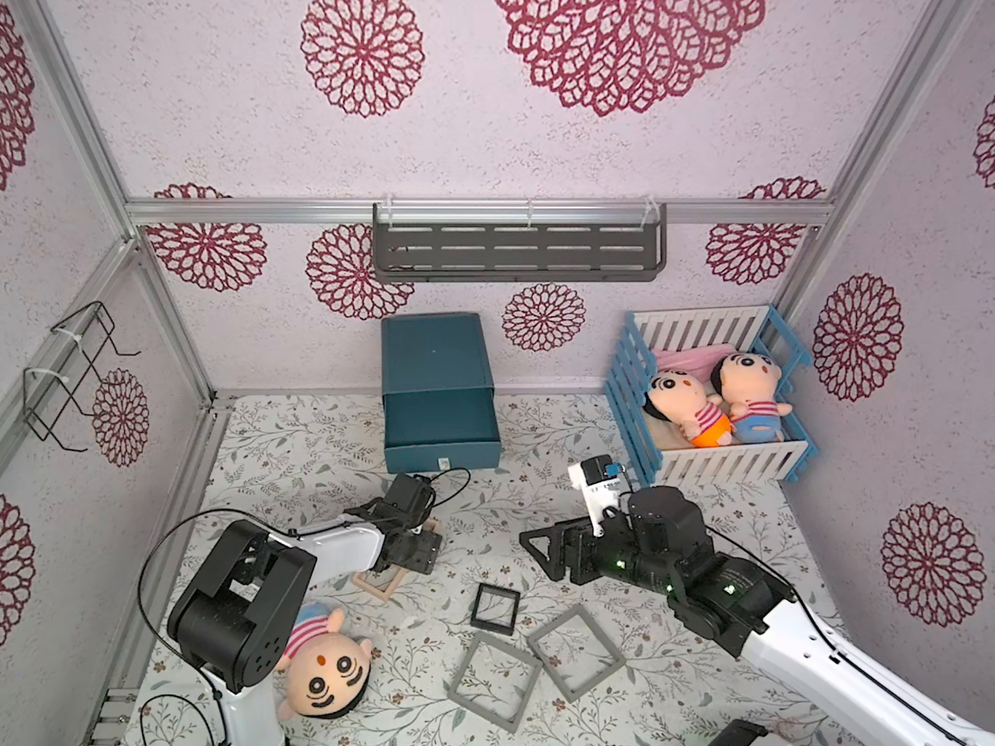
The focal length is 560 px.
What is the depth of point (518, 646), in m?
0.89
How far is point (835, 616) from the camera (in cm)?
91.9
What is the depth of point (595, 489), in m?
0.67
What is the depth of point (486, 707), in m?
0.83
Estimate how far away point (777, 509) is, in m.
1.05
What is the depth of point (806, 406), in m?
1.07
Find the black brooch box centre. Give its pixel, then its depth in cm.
(495, 608), 93.0 cm
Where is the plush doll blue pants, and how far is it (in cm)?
(748, 380), 104.5 cm
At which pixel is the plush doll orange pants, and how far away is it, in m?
(677, 398), 1.049 m
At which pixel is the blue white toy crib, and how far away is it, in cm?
(695, 394), 103.8 cm
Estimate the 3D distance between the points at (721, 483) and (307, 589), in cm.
86.3
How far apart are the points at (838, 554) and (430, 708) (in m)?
0.75
